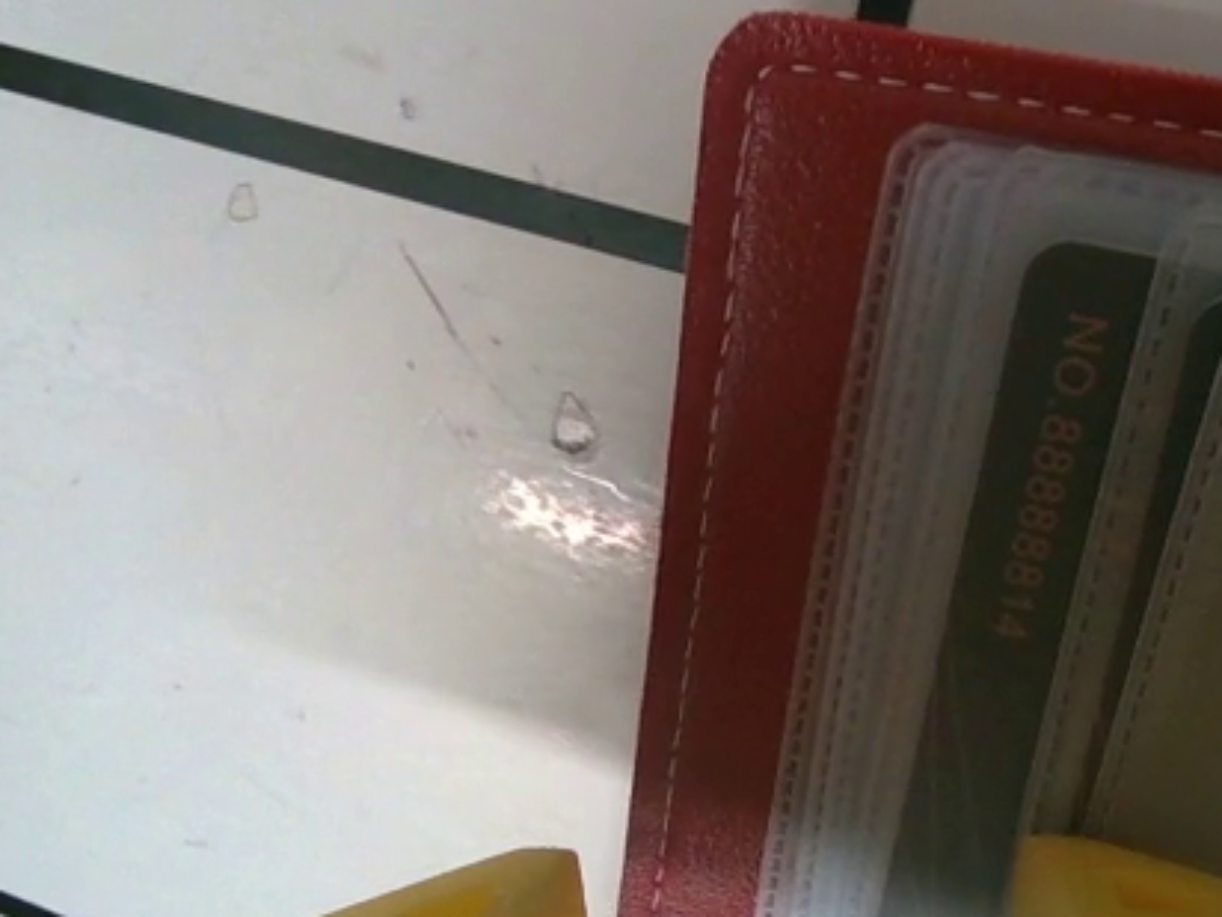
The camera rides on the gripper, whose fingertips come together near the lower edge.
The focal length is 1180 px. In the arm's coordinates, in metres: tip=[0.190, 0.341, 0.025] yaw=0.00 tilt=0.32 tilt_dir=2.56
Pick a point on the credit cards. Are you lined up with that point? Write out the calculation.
Credit cards: at (998, 642)
Where the gripper would land: (811, 879)
Gap right in the image ≈ 0.014 m
Gap up in the image ≈ 0.023 m
Image right, in the arm's axes = (cos(yaw), sin(yaw)) = (cos(0.00), sin(0.00)) = (1.000, 0.000)
Image up, in the arm's axes = (-sin(yaw), cos(yaw)) = (0.000, 1.000)
Move = gap right × image right + gap up × image up = 0.014 × (1.000, 0.000) + 0.023 × (0.000, 1.000) = (0.014, 0.023) m
Target = tip + move = (0.190, 0.341) + (0.014, 0.023) = (0.204, 0.364) m
Length of the move = √(0.014² + 0.023²) = 0.027 m
Lined up (within 0.02 m)? 0.027 ≥ 0.02, so no
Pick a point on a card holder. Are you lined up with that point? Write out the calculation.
Card holder: at (719, 642)
Where the gripper would land: (811, 879)
Gap right in the image ≈ -0.008 m
Gap up in the image ≈ 0.020 m
Image right, in the arm's axes = (cos(yaw), sin(yaw)) = (cos(0.00), sin(0.00)) = (1.000, 0.000)
Image up, in the arm's axes = (-sin(yaw), cos(yaw)) = (0.000, 1.000)
Move = gap right × image right + gap up × image up = -0.008 × (1.000, 0.000) + 0.020 × (0.000, 1.000) = (-0.008, 0.020) m
Target = tip + move = (0.190, 0.341) + (-0.008, 0.020) = (0.182, 0.361) m
Length of the move = √((-0.008)² + 0.020²) = 0.022 m
Lined up (within 0.02 m)? 0.022 ≥ 0.02, so no
